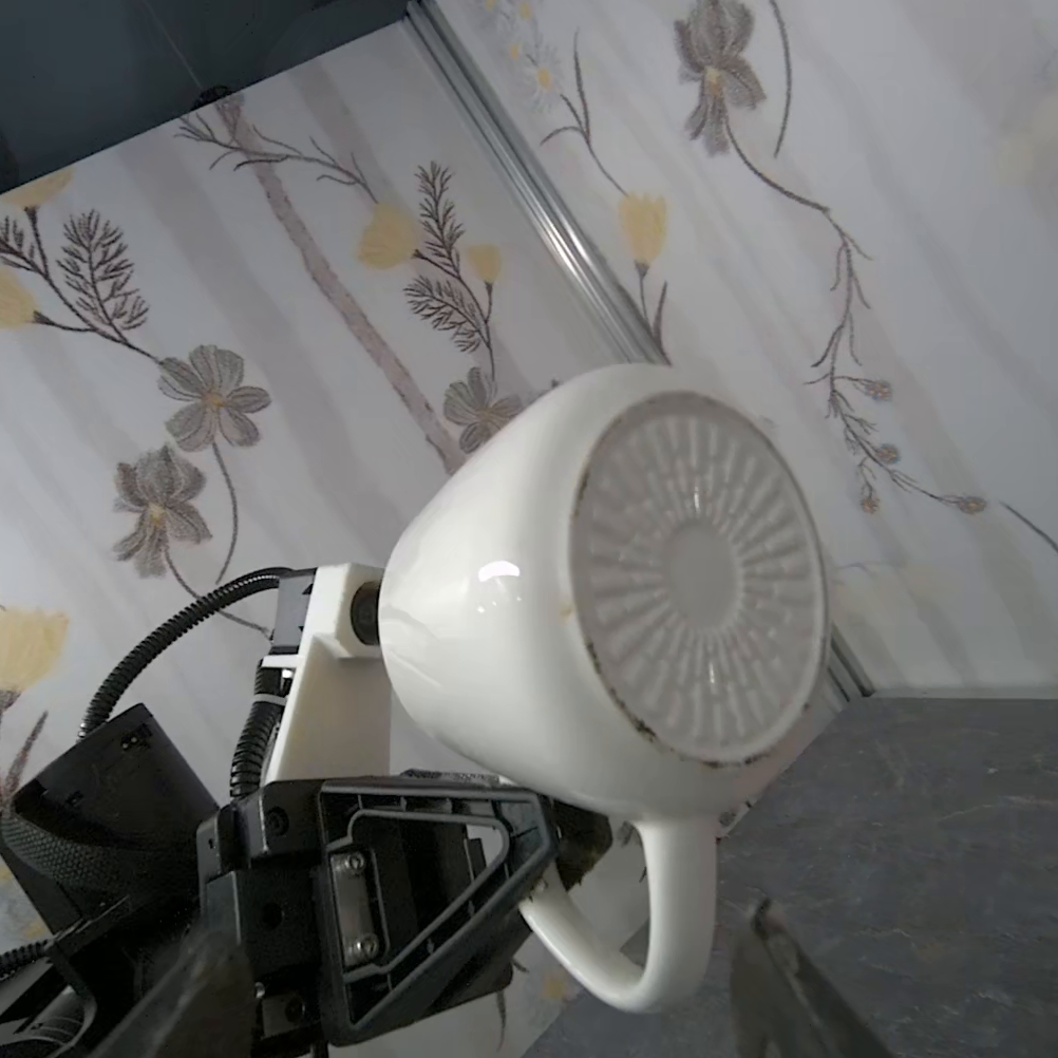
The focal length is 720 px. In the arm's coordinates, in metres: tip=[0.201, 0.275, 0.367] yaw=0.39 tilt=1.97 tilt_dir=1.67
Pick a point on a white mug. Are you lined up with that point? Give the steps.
White mug: pixel (602, 586)
Spot straight below the gripper: below the picture
Error right in the picture ≈ 0.046 m
Error up in the picture ≈ 0.037 m
Picture right, in the arm's axes = (cos(yaw), sin(yaw)) = (cos(0.39), sin(0.39)) = (0.925, 0.380)
Picture up, in the arm's axes = (-sin(yaw), cos(yaw)) = (-0.380, 0.925)
Move = error right × picture right + error up × picture up = 0.046 × (0.925, 0.380) + 0.037 × (-0.380, 0.925) = (0.028, 0.052) m
New position = tip + move = (0.201, 0.275) + (0.028, 0.052) = (0.229, 0.327) m
Distance to move = √(0.028² + 0.052²) = 0.059 m
Lined up (within 0.02 m)? 0.059 ≥ 0.02, so no
